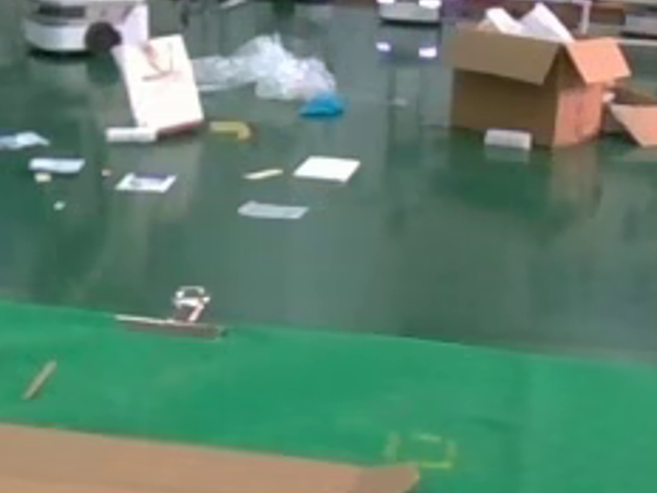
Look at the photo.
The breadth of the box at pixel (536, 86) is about 0.33 m.
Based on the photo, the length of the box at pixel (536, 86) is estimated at 0.56 m.
